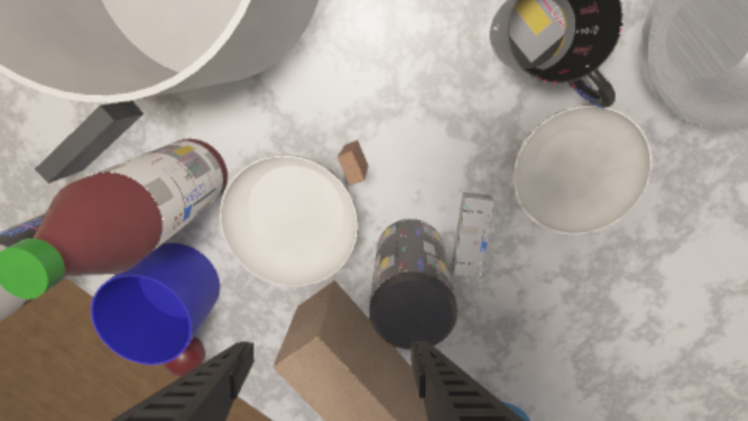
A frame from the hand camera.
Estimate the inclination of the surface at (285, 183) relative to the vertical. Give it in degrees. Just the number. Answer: 90
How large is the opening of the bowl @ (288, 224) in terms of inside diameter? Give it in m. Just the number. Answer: 0.124
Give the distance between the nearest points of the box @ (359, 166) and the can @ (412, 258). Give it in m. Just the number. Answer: 0.060
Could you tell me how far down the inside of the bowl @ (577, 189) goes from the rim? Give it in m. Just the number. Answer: 0.025
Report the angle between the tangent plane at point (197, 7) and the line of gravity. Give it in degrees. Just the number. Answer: 90
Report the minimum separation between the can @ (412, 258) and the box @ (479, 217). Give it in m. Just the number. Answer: 0.009
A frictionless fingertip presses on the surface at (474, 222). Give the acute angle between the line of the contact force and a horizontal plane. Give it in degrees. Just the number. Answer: 90
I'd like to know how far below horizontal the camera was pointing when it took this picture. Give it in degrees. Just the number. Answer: 71
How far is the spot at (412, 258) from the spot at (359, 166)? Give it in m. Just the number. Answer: 0.088
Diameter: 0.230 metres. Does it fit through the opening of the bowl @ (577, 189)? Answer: No.
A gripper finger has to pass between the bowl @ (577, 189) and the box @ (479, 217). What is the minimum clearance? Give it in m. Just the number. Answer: 0.019
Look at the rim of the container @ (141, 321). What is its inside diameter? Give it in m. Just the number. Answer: 0.090
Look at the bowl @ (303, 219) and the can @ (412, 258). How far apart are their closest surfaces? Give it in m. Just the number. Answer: 0.022
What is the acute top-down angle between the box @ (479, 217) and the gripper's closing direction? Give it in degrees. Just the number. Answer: 85
